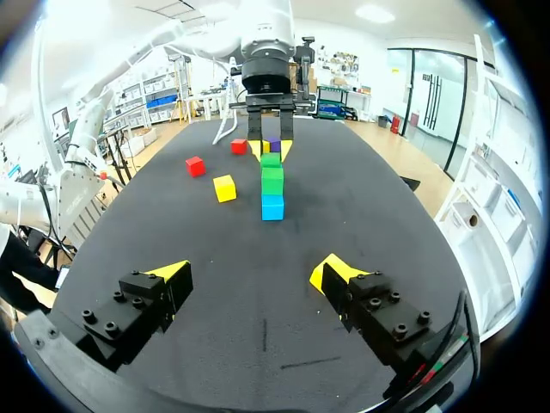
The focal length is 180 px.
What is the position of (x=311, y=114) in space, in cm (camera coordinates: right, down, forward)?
(109.5, -195.7, 368.6)

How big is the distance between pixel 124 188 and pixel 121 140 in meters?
1.39

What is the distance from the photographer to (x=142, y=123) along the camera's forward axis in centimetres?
384.2

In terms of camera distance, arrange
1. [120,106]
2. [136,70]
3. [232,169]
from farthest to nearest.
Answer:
1. [120,106]
2. [136,70]
3. [232,169]

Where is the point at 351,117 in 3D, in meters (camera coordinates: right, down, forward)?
(2.298, -2.147, 3.948)

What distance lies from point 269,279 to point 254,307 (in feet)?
0.12

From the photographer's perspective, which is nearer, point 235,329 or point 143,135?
point 235,329

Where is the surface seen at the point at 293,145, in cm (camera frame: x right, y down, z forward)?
(8.3, -14.9, 47.6)

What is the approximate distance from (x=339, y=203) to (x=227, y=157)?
0.28 m

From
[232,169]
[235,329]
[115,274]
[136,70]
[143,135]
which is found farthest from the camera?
[136,70]

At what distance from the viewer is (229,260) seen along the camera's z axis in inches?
8.32

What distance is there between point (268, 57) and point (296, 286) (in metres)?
0.29

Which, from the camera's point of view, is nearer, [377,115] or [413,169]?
[413,169]

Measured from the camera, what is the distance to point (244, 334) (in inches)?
5.56

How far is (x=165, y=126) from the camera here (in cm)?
364.2

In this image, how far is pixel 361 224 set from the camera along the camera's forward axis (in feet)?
0.83

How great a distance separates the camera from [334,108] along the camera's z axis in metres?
3.79

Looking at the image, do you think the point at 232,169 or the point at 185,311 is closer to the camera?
the point at 185,311

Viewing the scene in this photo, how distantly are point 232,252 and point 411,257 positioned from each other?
260mm

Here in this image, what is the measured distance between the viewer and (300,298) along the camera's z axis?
0.563 feet

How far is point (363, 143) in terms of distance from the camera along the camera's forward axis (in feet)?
1.71

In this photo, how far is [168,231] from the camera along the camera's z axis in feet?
0.80

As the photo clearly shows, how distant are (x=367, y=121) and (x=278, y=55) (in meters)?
5.12
